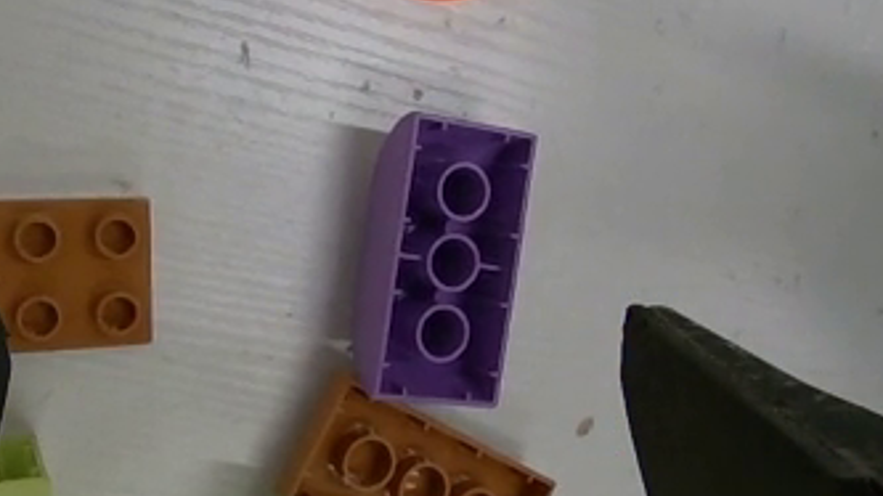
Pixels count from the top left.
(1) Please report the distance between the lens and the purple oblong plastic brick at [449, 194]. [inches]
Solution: 9.5 in
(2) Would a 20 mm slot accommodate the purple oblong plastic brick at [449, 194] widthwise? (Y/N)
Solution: N
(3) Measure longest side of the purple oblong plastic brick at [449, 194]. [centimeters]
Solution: 6.3 cm
